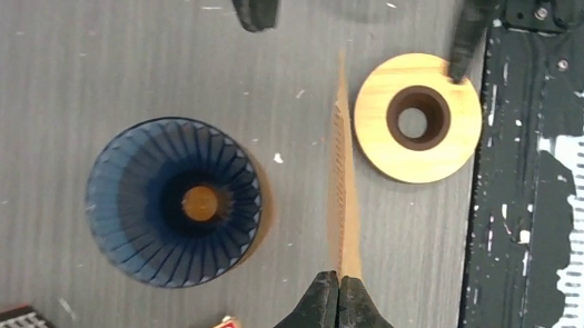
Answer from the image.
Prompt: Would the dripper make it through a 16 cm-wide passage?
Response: yes

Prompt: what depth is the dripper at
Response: Around 32.6 cm.

